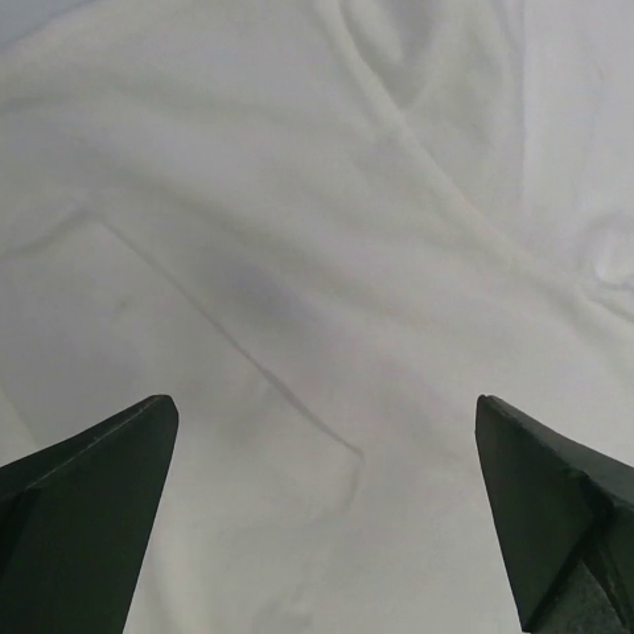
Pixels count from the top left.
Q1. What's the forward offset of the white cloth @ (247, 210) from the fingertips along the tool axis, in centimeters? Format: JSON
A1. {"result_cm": 9.3}

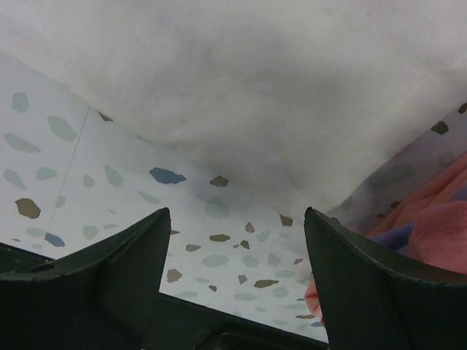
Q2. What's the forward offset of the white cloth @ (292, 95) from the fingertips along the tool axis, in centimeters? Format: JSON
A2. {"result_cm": 3.0}

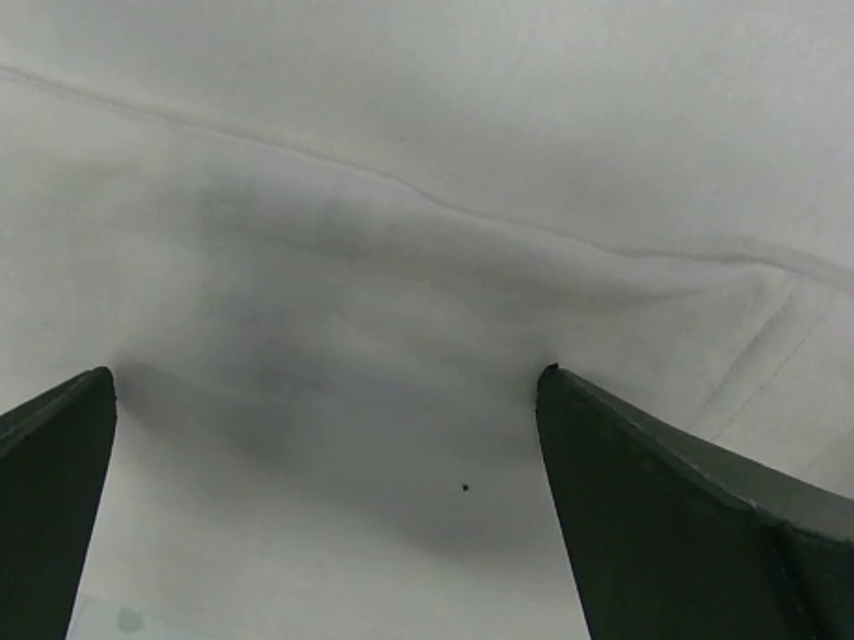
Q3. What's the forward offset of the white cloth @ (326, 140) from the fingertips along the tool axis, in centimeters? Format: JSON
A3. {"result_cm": 2.7}

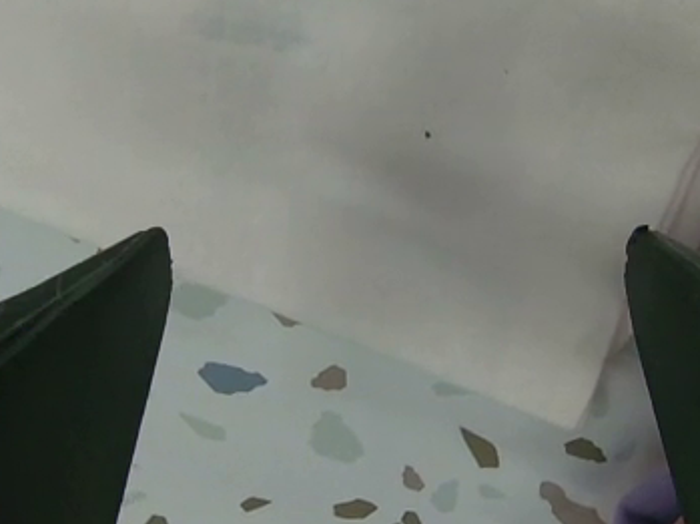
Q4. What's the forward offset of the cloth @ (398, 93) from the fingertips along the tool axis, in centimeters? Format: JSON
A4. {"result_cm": 5.6}

